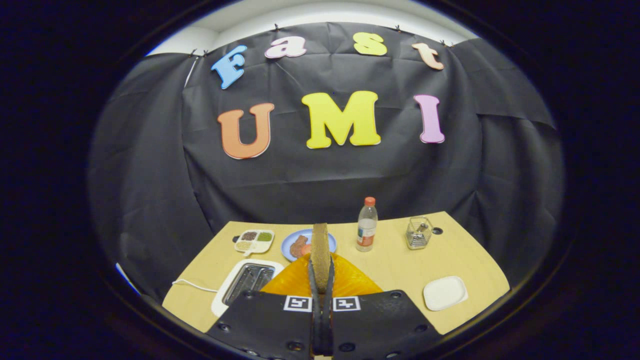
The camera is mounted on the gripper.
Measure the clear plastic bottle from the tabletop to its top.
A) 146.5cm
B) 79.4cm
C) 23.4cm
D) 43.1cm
C
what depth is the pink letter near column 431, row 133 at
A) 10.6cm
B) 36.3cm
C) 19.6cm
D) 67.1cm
D
